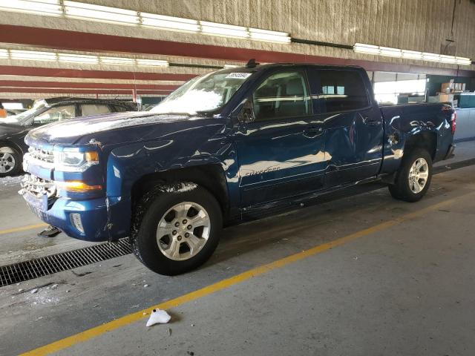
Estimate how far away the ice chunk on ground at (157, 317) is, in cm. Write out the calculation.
Endpoints: (146, 322), (171, 317)
Real size ≈ 18.7 cm
Apparent size = sqrt((171 - 146)^2 + (322 - 317)^2) = 25 px
Focal length ≈ 360 px
Depth = focal length * real size / apparent size = 360 * 18.7 / 25 = 269.3 cm
